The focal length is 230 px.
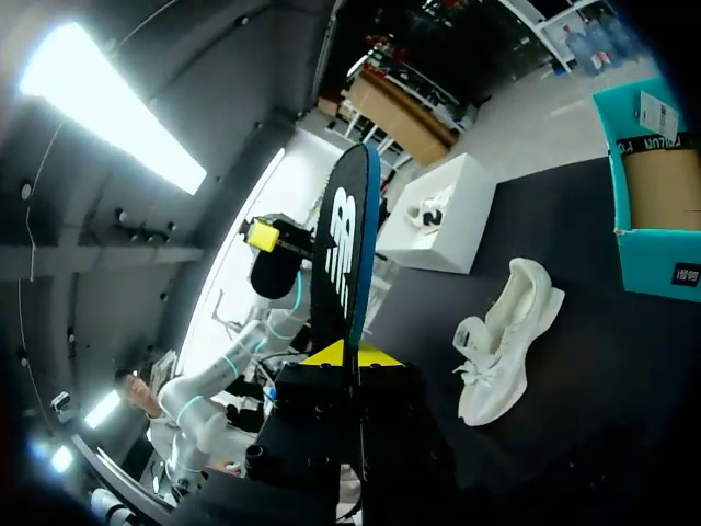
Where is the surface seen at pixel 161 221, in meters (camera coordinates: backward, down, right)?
(-2.775, -0.574, -3.038)

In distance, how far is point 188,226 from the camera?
379.5cm

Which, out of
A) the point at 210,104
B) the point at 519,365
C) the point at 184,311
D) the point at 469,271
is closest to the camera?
the point at 519,365

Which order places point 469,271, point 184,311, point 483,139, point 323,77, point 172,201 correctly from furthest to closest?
point 184,311, point 323,77, point 172,201, point 483,139, point 469,271

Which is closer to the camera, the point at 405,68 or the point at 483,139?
the point at 483,139

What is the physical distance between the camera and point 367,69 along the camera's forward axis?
8.038 ft

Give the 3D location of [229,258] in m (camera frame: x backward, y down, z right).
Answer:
(-4.380, 0.008, -2.536)

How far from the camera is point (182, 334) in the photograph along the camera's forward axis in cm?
414.0

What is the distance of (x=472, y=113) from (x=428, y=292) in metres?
3.226

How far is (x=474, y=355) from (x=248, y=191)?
16.429 feet

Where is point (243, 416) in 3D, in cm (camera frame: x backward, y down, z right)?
(-188.7, 173.1, -116.6)

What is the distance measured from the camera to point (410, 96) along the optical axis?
2683 millimetres

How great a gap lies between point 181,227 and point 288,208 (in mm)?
2250

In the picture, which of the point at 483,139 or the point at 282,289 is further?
the point at 483,139

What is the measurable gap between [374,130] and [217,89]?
298.5 cm

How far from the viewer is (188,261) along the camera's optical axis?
13.713 feet

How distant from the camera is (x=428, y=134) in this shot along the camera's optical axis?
2.856 m

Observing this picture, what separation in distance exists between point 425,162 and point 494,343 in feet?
12.087

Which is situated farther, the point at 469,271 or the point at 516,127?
the point at 516,127

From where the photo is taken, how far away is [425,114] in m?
2.751

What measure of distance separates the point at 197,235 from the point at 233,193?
1.209m

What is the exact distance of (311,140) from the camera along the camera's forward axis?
462.2 centimetres

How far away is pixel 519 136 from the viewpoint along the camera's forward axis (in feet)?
5.055
